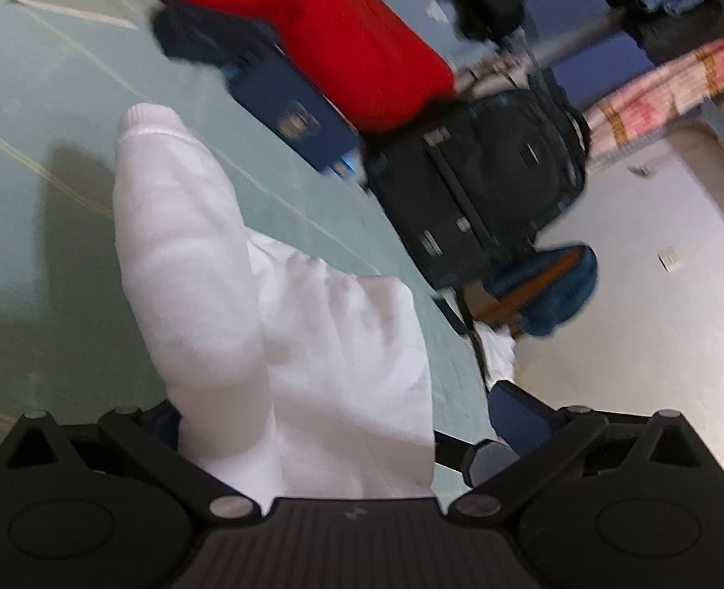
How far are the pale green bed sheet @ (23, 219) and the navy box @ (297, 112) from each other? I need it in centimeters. 39.3 centimeters
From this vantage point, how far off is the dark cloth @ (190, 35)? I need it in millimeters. 380 millimeters
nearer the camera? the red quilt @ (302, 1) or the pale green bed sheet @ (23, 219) the pale green bed sheet
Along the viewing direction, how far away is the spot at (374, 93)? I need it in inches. 27.7 inches
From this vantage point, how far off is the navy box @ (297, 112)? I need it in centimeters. 50.3 centimeters
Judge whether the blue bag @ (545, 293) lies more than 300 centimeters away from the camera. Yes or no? no
